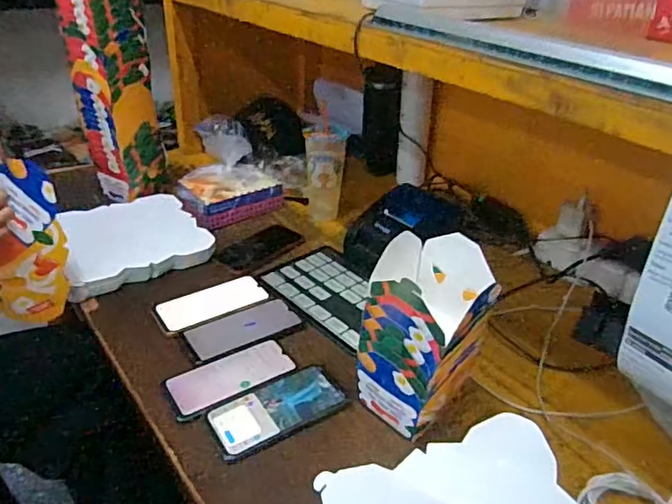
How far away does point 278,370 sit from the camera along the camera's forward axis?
720 mm

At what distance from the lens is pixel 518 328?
81.6 centimetres

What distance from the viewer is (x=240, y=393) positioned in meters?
0.683

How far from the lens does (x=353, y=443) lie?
0.636m

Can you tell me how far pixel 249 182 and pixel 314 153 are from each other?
15.1 centimetres

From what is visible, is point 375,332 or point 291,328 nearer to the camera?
point 375,332

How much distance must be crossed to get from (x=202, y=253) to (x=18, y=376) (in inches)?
14.87

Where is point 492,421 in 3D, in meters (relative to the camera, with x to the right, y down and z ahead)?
(0.172, 0.186, 0.606)

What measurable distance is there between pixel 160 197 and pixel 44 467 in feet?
1.709

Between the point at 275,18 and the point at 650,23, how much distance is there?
52.7 cm

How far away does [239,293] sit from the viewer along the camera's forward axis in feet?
2.853

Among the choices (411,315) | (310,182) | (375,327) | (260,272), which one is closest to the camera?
(411,315)

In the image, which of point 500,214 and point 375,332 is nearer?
point 375,332

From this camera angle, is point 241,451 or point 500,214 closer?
point 241,451

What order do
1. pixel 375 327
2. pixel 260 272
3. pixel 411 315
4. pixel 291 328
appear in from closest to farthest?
pixel 411 315
pixel 375 327
pixel 291 328
pixel 260 272

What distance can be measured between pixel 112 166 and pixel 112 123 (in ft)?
0.314

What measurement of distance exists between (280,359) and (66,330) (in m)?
0.460

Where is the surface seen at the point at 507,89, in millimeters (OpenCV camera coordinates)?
(180, -170, 578)

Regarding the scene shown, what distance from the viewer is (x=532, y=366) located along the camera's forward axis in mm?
750

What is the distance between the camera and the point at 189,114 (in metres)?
1.306

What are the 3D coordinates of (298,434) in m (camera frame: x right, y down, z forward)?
(-0.044, 0.214, 0.647)

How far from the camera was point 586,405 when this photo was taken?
2.330 ft

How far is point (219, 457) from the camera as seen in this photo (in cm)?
61.0
